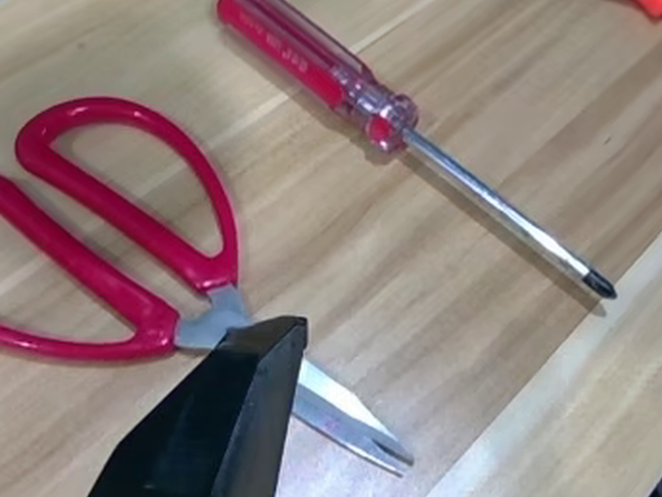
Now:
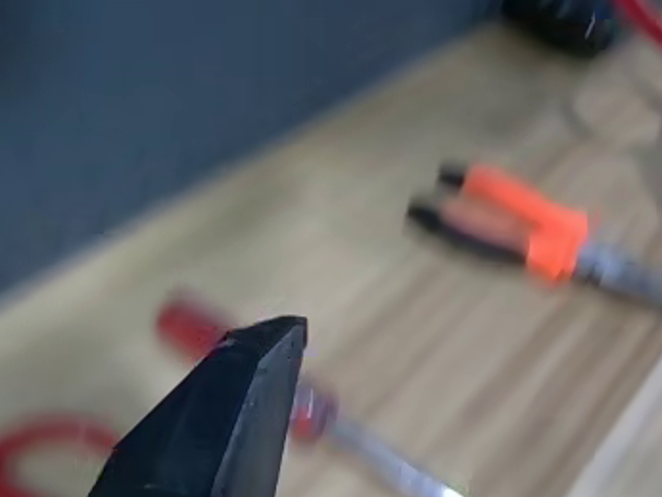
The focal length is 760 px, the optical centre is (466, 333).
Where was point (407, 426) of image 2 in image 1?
[491, 150]
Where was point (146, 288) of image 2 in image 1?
out of view
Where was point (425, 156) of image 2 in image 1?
out of view
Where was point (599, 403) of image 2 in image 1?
out of view
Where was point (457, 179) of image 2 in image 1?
out of view
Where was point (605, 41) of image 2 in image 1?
out of view
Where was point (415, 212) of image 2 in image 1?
out of view
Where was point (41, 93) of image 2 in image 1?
out of view
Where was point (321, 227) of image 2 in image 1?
out of view
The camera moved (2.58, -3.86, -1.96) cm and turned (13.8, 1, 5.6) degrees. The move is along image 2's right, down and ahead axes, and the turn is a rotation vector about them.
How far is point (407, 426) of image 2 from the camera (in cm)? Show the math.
Same point in image 1: (491, 150)
Lens distortion: small
Without the rotation = (491, 150) rotated by (-13.8, -1, -5.6) degrees = (469, 335)
Shift in y = 335 - 426 = -91 px
Pixels from centre = 335 - 333 = 2 px
Depth = (focal length · move down - pixels from centre · move ahead) / shift = (760 · (-3.86) - 2 · (-1.96)) / (-91) = (-2933.6 - (-3.92)) / (-91) = -2929.68 / (-91) = 32.2 cm
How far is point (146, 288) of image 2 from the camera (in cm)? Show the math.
Same point in image 1: out of view, so can't triangulate
Depth ≈ 35.4 cm
